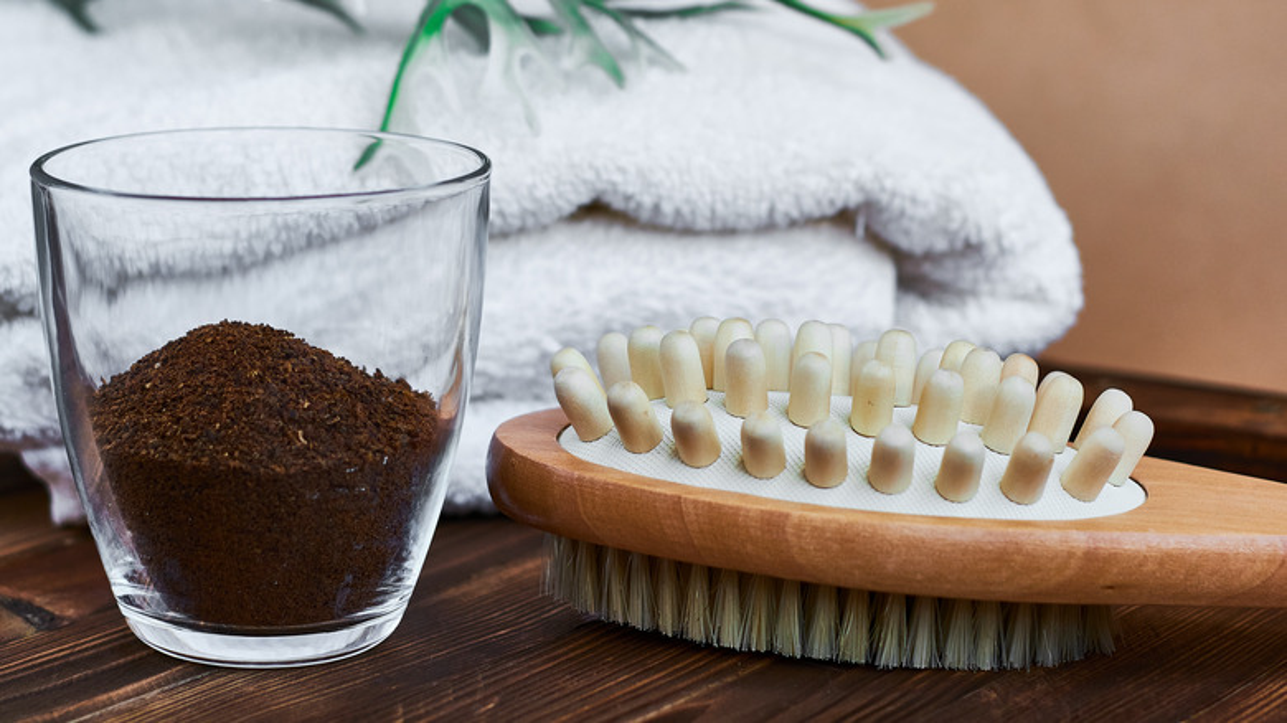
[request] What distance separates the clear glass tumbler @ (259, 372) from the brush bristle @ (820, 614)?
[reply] About 10.9 centimetres
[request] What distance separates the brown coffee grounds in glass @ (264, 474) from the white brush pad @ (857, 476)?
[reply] About 10.3 centimetres
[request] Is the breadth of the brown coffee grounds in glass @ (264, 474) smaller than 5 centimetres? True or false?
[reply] False
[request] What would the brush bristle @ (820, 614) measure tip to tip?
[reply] About 10.3 centimetres
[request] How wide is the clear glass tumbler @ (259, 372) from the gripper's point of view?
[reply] About 7.3 centimetres
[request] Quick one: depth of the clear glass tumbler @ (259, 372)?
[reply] About 33.6 centimetres
